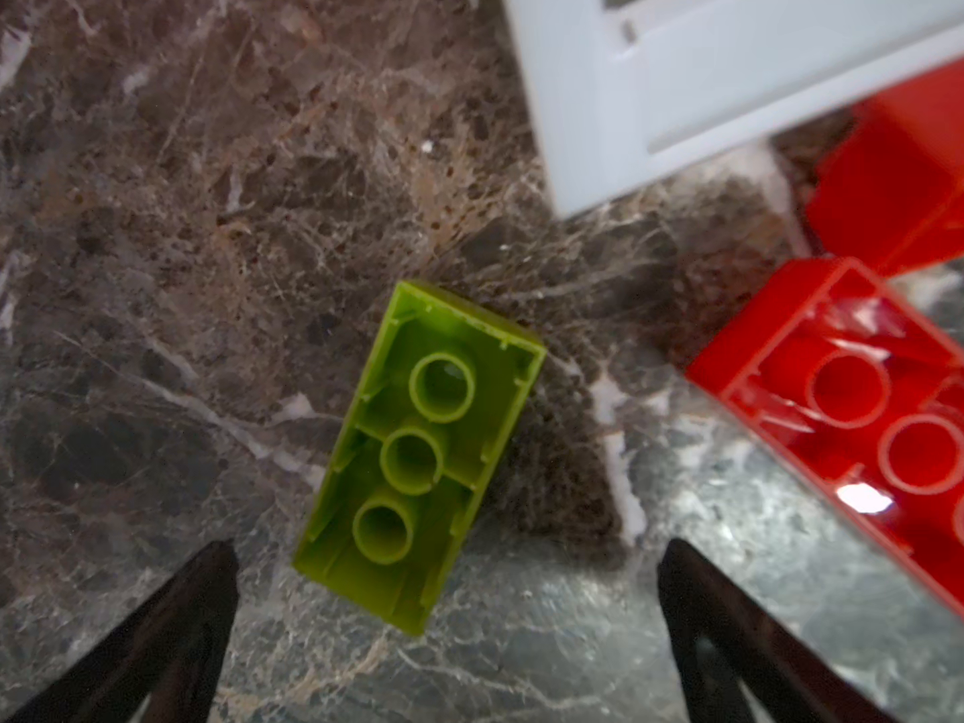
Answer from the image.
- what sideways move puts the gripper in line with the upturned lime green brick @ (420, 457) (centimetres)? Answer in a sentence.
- To line the gripper up with the upturned lime green brick @ (420, 457), it needs to move 0.4 cm to the left.
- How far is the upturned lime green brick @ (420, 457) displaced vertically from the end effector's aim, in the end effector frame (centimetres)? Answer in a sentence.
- The up/down offset of the upturned lime green brick @ (420, 457) from the tool axis, in the gripper's own frame, is 1.5 cm up.
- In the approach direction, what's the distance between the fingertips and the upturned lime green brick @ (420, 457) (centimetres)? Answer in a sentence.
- Projected onto the approach axis, the distance from the fingertips to the upturned lime green brick @ (420, 457) comes to 1.4 cm.
